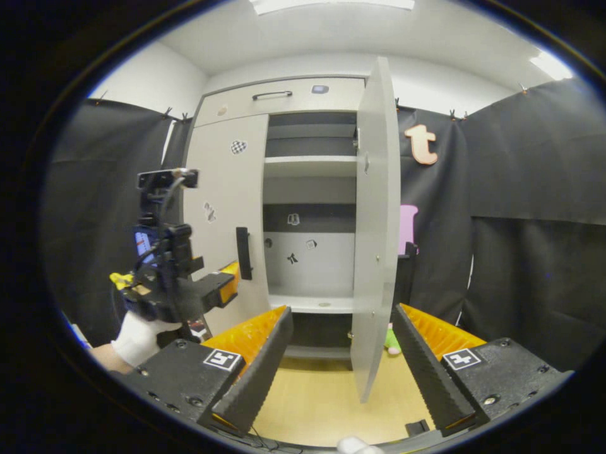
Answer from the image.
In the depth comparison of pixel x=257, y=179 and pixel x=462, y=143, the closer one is pixel x=257, y=179.
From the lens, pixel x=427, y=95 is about 35.7in away.
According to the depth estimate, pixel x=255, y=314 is 21.4in from the camera.
